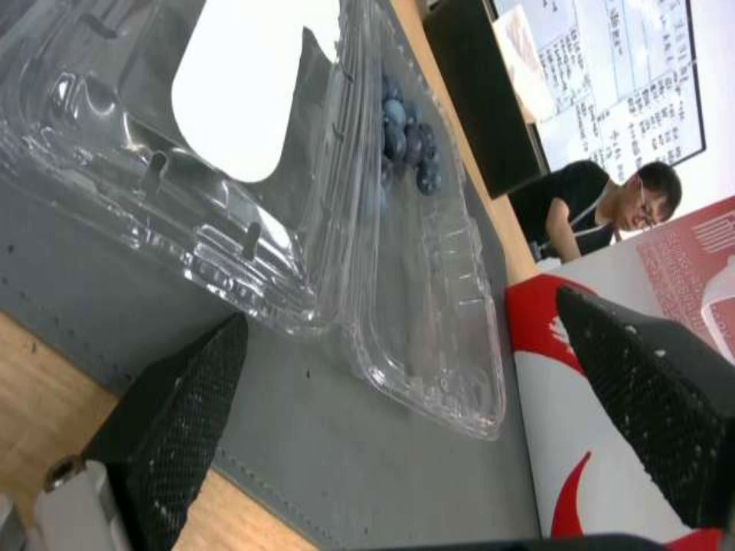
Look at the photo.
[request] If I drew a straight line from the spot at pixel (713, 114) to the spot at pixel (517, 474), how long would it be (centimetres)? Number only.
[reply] 286.7
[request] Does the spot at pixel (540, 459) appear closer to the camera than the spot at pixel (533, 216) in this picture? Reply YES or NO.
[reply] YES
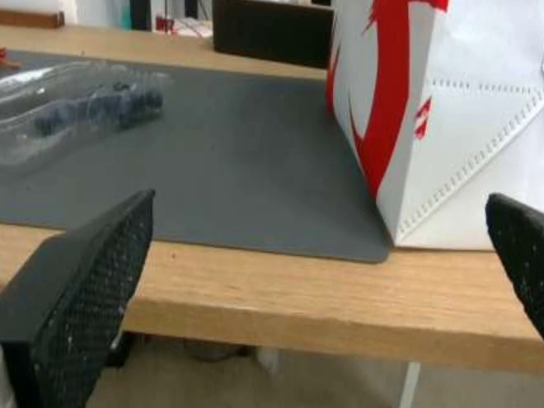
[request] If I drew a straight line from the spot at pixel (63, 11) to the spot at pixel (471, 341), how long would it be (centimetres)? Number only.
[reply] 90.8
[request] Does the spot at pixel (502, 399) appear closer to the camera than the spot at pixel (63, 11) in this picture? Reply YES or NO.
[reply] NO
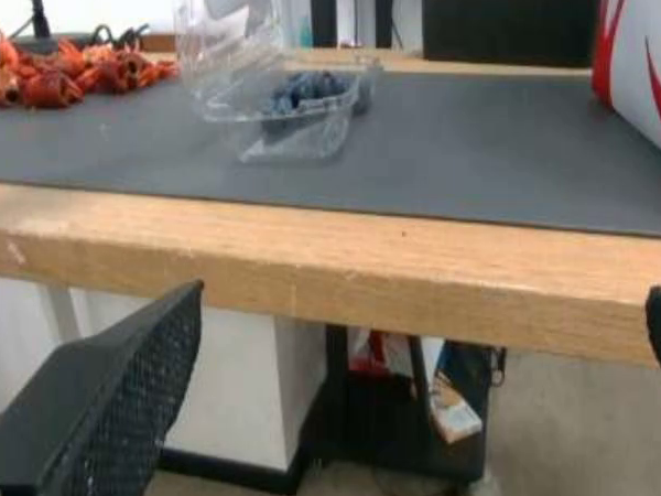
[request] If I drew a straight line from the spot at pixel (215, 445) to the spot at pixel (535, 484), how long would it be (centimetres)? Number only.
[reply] 74.1
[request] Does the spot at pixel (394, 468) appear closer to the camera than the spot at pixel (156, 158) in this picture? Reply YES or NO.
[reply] NO
